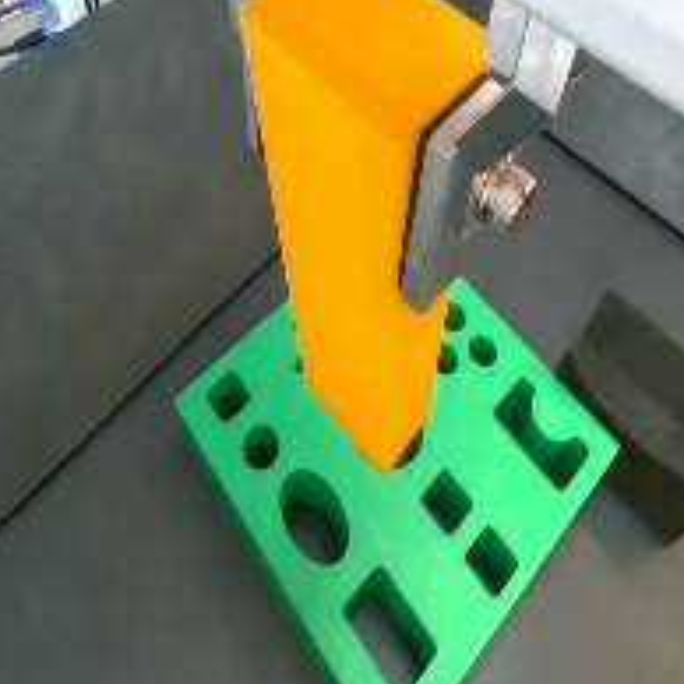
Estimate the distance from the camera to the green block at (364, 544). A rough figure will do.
Around 14 in.
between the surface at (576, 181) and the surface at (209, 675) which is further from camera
The surface at (576, 181) sits farther back.
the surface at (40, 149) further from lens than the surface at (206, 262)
no
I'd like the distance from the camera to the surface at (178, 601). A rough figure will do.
Somewhere near 15 in.
